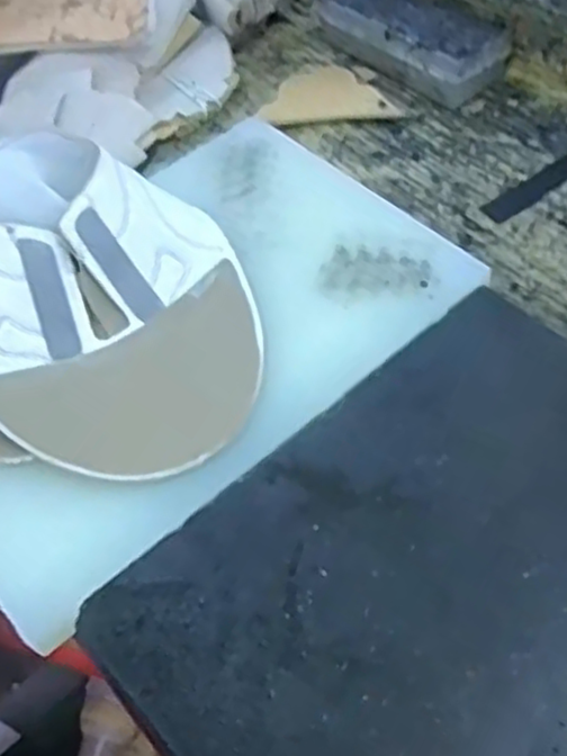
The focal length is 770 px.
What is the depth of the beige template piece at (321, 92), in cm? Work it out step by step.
Endpoints: (256, 117), (398, 107)
Real span: about 12.1 cm
Span in the image = sqrt((398 - 256)^2 + (117 - 107)^2) = 142 px
Distance = focal length * real span / span in the image = 770 * 12.1 / 142 = 65.6 cm
